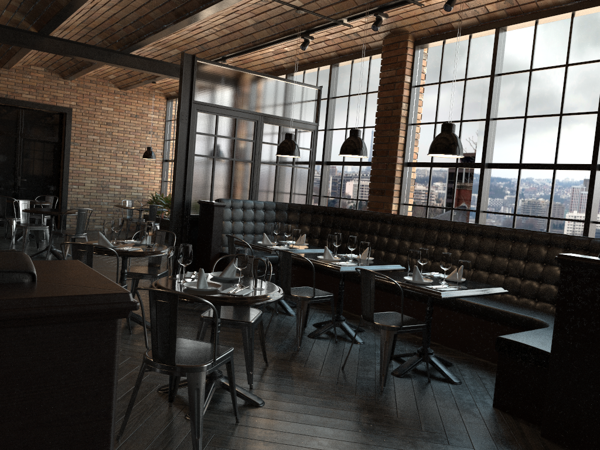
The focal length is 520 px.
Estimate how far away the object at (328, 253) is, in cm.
504.0
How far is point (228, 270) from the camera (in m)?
3.552
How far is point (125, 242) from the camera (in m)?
5.083
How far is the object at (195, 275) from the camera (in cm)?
357.1
